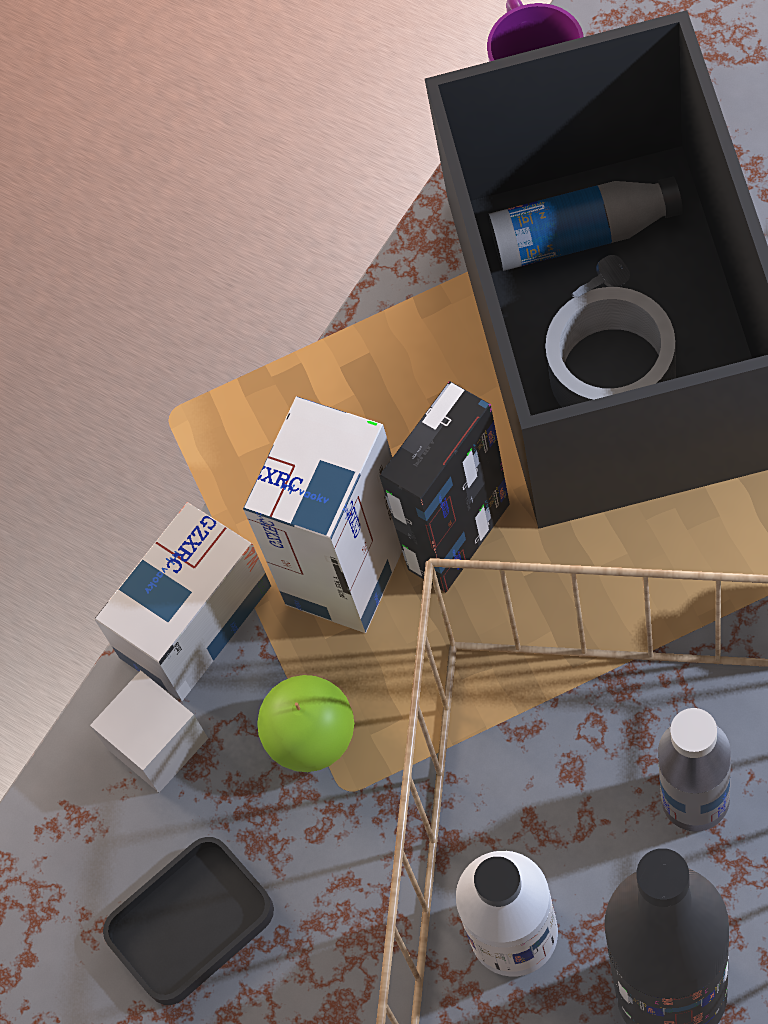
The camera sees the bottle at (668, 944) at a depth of 4.6 ft.
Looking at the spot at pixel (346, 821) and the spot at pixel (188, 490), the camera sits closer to the spot at pixel (346, 821).
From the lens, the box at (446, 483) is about 5.4 ft away.
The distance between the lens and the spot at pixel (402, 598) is 5.8 ft.
